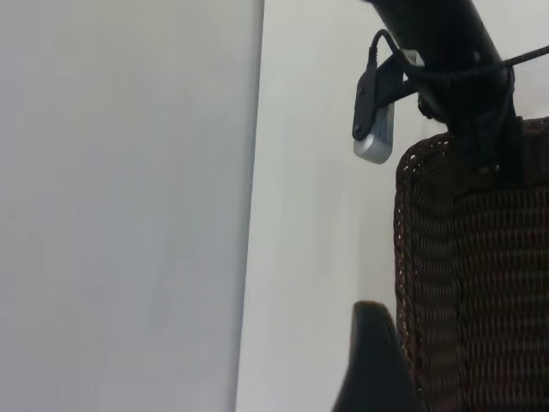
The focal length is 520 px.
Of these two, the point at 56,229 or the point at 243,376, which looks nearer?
the point at 56,229

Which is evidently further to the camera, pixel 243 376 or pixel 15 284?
pixel 243 376

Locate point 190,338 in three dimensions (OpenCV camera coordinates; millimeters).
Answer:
(-107, 152, 632)

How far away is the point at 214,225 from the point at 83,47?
0.863 feet

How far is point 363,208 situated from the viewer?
2.069 feet

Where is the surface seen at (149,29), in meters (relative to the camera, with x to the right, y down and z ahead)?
(-0.152, -0.214, 0.619)

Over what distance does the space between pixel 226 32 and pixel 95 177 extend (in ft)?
1.07

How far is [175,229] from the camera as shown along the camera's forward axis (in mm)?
624

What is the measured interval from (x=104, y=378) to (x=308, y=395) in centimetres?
22.9

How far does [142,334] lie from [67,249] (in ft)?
0.43

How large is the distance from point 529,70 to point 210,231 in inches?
15.92

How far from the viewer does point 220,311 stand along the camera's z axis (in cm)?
68.2

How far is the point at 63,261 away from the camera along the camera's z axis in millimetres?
499

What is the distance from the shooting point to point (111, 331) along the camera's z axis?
1.763ft

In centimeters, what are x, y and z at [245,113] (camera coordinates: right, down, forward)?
(-5.1, -14.5, 77.0)

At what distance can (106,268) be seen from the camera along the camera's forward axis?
21.19 inches

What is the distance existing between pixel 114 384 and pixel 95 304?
0.09 metres

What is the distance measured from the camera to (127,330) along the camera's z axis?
0.55 m

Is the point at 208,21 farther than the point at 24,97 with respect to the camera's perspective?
Yes

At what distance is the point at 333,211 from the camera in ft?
2.14

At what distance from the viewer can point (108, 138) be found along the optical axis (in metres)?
0.55
